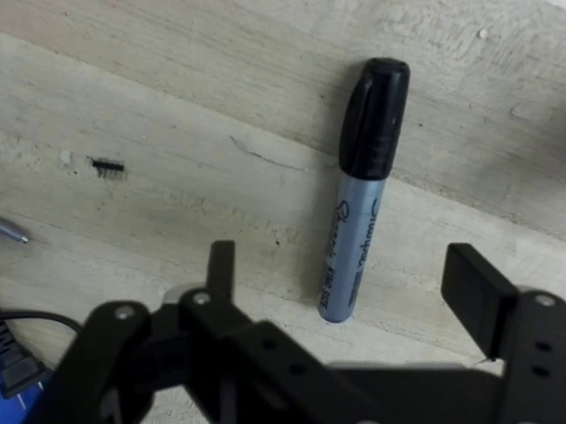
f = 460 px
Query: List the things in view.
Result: Marker, black gripper fingers, small black pin-like piece, metal tip, black cable, blue object, wooden surface
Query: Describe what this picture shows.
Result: A grey marker with a black cap lies on a worn, light wooden surface between the black fingers of a gripper, with a small black pin-like piece to the left and a black cable and a blue object at the lower left edge.
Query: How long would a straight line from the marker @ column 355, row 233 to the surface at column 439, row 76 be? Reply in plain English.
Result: That's roughly 80 mm.
